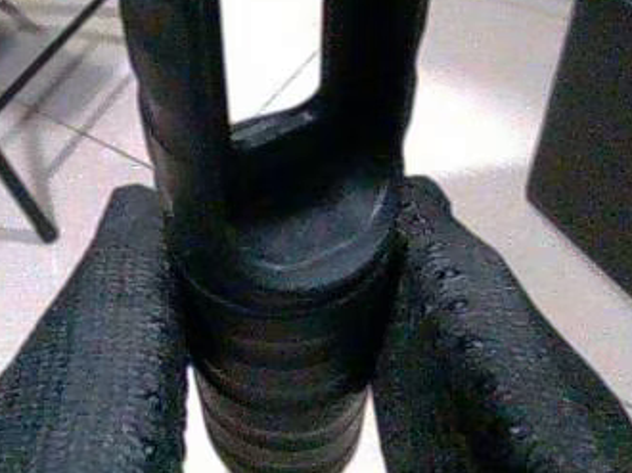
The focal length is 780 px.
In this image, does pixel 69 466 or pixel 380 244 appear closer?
pixel 69 466

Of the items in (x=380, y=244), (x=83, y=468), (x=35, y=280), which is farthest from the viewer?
(x=35, y=280)

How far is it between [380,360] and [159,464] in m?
0.035

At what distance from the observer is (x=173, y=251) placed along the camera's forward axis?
0.075 meters

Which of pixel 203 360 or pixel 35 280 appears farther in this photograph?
pixel 35 280

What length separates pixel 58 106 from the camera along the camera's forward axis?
1.028m

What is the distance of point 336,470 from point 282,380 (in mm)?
32

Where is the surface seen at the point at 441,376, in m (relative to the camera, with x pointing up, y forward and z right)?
(-0.012, 0.072, 0.011)

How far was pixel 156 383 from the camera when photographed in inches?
2.50

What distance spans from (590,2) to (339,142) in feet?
2.310

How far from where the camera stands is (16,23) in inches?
45.33

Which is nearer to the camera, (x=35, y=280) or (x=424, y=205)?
(x=424, y=205)

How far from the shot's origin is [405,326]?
81 mm

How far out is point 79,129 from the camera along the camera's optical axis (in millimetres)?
1001

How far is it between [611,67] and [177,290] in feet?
2.367

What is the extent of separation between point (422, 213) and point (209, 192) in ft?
0.088

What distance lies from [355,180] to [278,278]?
1.3 centimetres

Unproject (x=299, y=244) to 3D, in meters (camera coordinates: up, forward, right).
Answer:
(-0.001, 0.074, -0.002)

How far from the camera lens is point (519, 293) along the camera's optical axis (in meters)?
0.074

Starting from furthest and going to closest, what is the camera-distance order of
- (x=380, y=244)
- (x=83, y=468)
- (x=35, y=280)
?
(x=35, y=280)
(x=380, y=244)
(x=83, y=468)

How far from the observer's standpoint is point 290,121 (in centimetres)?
7.4

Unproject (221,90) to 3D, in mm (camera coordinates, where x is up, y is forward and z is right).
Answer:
(12, 63, -8)

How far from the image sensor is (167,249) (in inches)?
3.00
